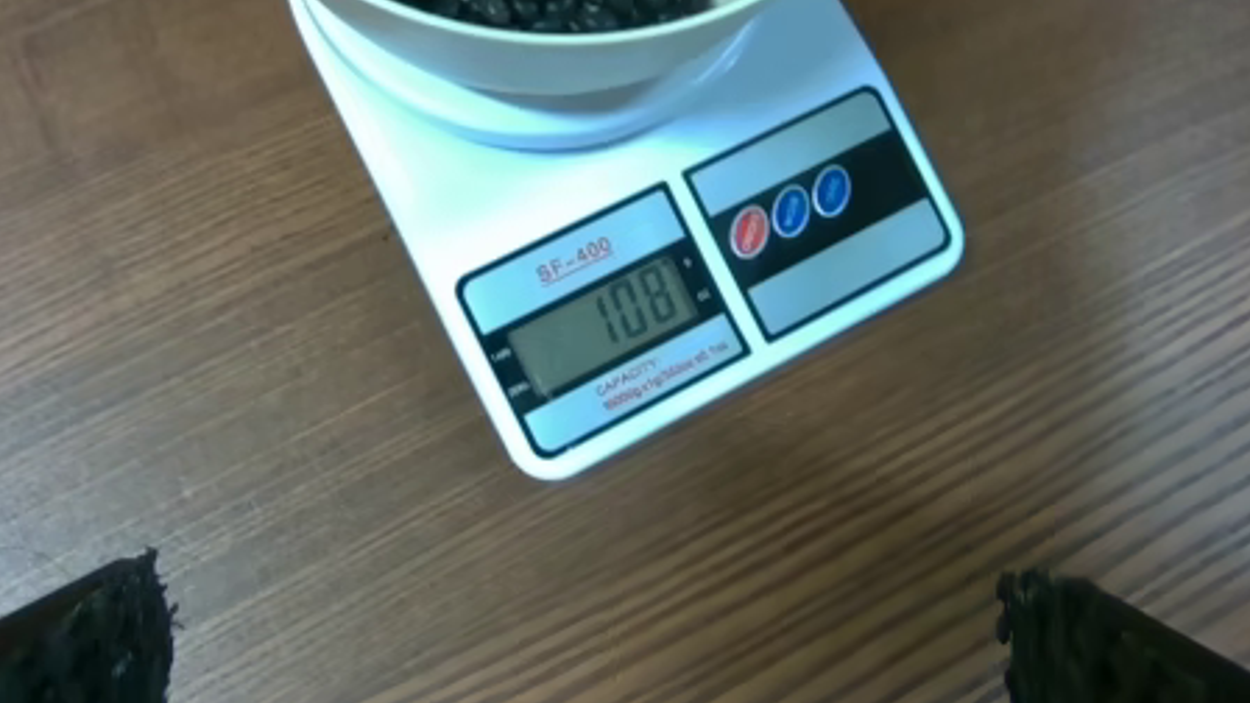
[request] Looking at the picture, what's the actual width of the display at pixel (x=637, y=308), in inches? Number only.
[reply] 0.8
